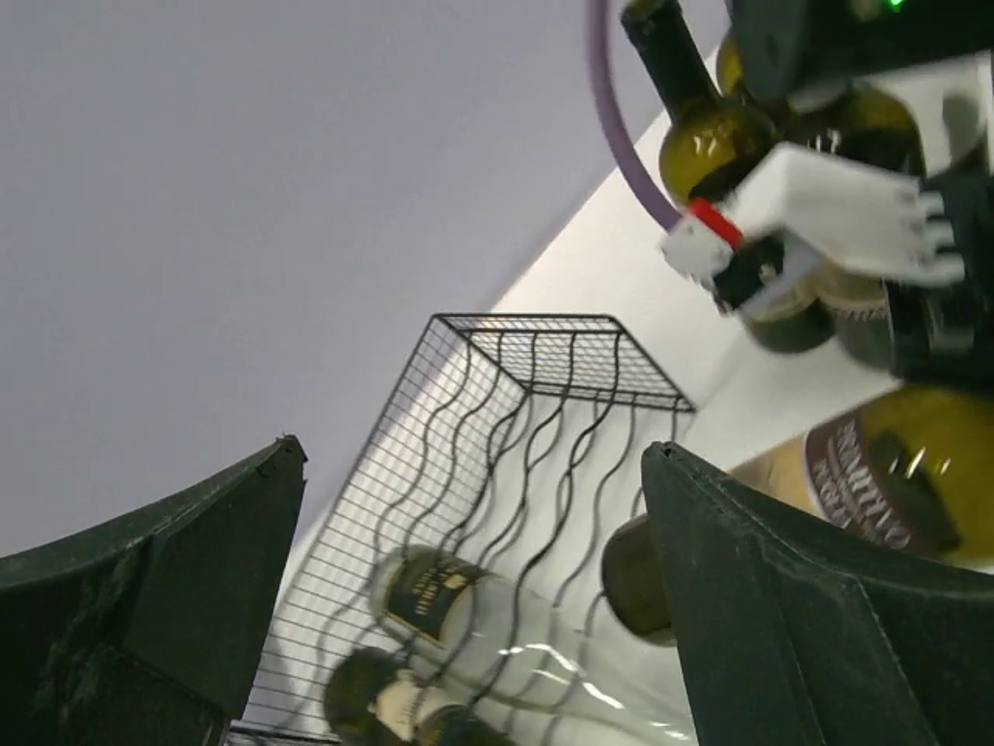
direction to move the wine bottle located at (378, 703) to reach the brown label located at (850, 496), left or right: right
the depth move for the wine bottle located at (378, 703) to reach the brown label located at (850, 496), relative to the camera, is closer
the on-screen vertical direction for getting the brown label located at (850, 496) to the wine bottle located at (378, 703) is down
